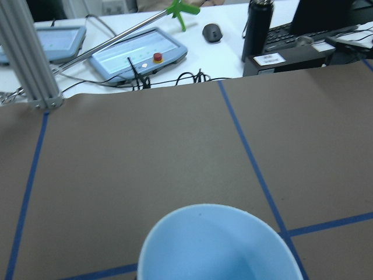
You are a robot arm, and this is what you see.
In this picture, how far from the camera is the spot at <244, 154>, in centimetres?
50.9 cm
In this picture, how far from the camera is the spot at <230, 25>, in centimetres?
108.7 cm
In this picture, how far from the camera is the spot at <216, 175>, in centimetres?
47.6 cm
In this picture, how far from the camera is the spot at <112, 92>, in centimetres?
80.6 cm
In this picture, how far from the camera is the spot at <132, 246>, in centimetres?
39.1 cm
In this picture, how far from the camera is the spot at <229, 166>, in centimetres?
48.9 cm
